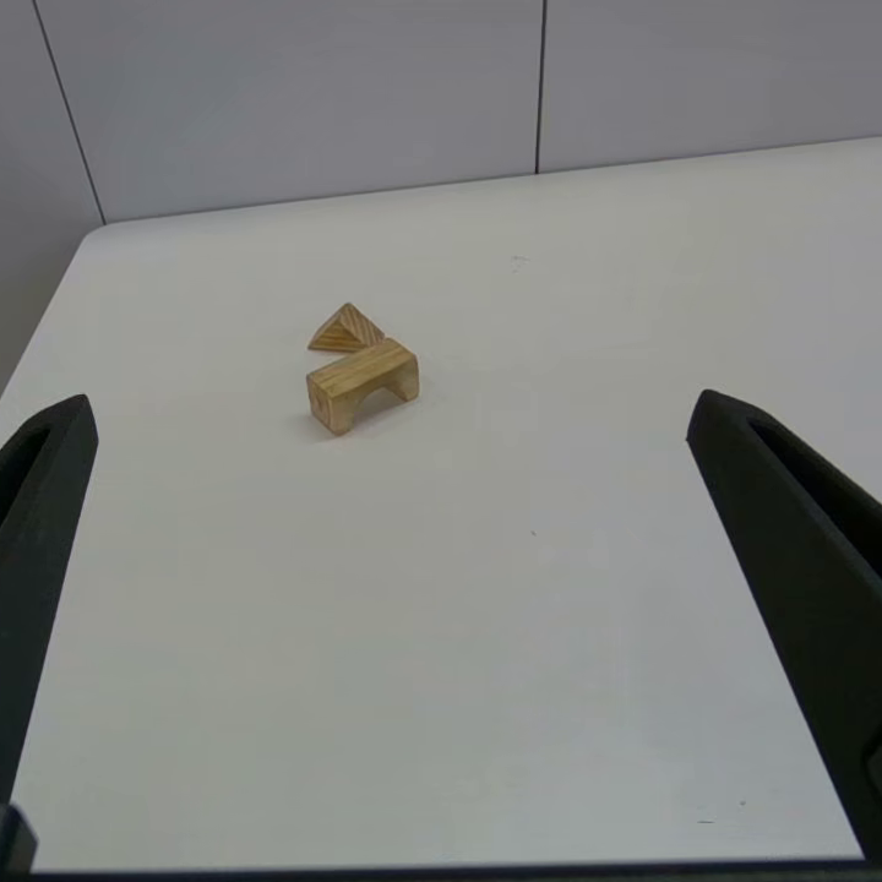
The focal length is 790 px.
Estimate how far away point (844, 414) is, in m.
0.43
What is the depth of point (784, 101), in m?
0.68
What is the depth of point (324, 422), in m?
0.46
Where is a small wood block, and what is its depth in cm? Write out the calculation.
Pixel: (375, 369)
Edges: (311, 410), (417, 361)
Apparent size = √((417 - 311)² + (410 - 361)²) = 117 px
True size ≈ 6.7 cm
Depth = focal length × true size / apparent size = 790 × 6.7 / 117 = 45.2 cm
